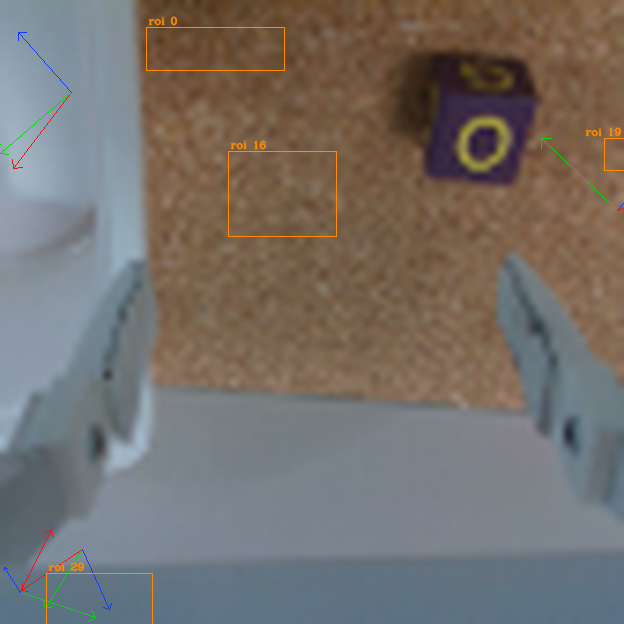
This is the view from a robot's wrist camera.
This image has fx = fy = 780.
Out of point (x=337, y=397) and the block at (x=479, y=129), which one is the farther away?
I think point (x=337, y=397).
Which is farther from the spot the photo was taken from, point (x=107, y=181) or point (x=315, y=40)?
Point (x=315, y=40) is more distant.
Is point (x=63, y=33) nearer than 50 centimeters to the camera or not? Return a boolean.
true
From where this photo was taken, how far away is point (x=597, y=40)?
The depth is 29.8 centimeters.
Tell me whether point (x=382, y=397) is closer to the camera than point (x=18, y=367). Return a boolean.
false
